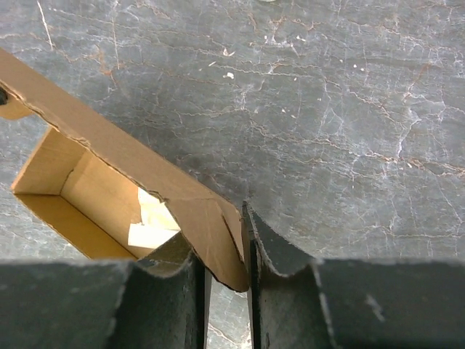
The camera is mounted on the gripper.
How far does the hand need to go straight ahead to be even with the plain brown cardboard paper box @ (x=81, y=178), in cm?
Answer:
The forward distance from the fingertips along the approach axis to the plain brown cardboard paper box @ (x=81, y=178) is 10.1 cm.
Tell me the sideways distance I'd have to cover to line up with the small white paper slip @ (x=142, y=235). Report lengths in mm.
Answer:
The side-to-side move that centers the gripper on the small white paper slip @ (x=142, y=235) is 78 mm to the left.
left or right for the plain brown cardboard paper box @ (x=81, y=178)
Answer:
With respect to the fingers, the plain brown cardboard paper box @ (x=81, y=178) is located on the left.
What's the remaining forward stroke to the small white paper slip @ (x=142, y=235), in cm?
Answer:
The along-axis distance from the fingertips to the small white paper slip @ (x=142, y=235) works out to 4.2 cm.
